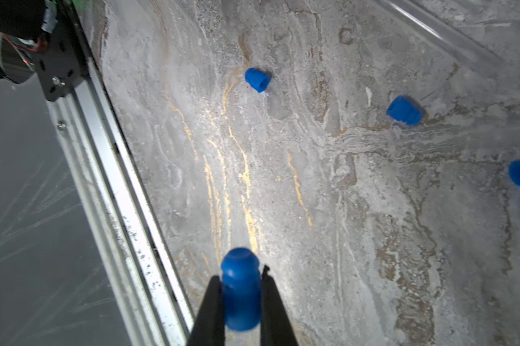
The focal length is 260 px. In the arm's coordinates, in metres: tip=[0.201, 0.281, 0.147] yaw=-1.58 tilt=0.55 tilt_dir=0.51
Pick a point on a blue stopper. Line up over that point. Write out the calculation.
Blue stopper: at (240, 290)
Going straight down, the gripper lands at: (250, 293)
Error right in the picture ≈ -0.001 m
Error up in the picture ≈ 0.006 m
Picture right, in the arm's axes = (cos(yaw), sin(yaw)) = (cos(-1.58), sin(-1.58)) = (-0.009, -1.000)
Picture up, in the arm's axes = (-sin(yaw), cos(yaw)) = (1.000, -0.009)
Move = error right × picture right + error up × picture up = -0.001 × (-0.009, -1.000) + 0.006 × (1.000, -0.009) = (0.006, 0.001) m
New position = tip + move = (0.201, 0.281) + (0.006, 0.001) = (0.207, 0.282) m
Length of the move = √(0.006² + 0.001²) = 0.006 m
Lined up to begin with (within 0.02 m)? 0.006 < 0.02, so yes
